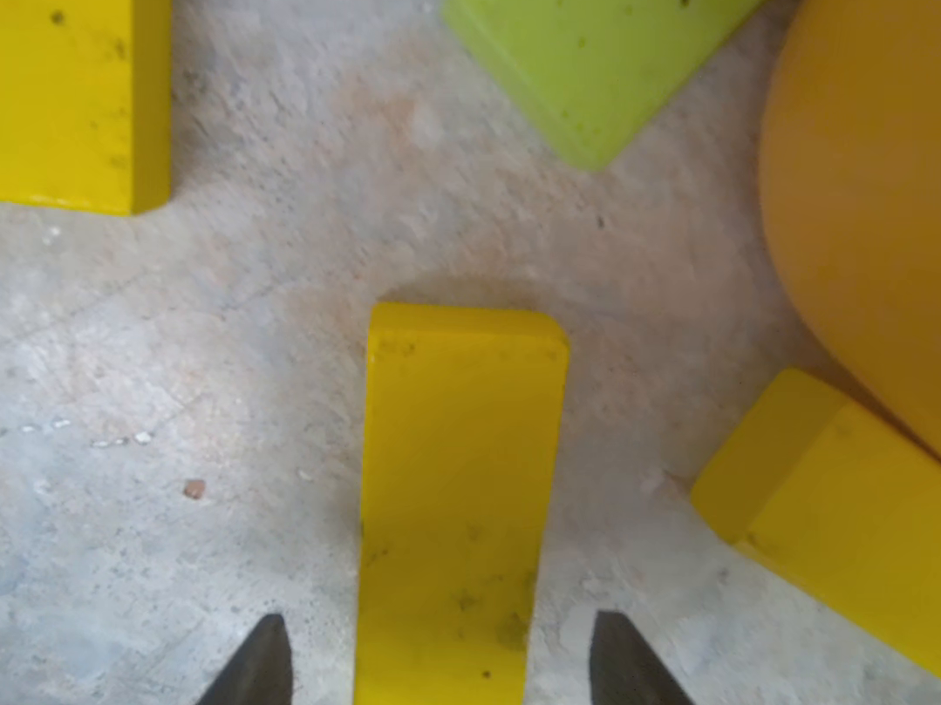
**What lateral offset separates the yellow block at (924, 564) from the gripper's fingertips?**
To line the gripper up with the yellow block at (924, 564), it needs to move 8.3cm to the right.

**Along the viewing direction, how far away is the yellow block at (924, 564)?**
Seen from the camera, the yellow block at (924, 564) lies at a depth of 10.2cm.

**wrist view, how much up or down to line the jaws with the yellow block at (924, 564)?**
Aligning the fingers with the yellow block at (924, 564), as seen in the wrist camera, takes a vertical move of 0.4cm up.

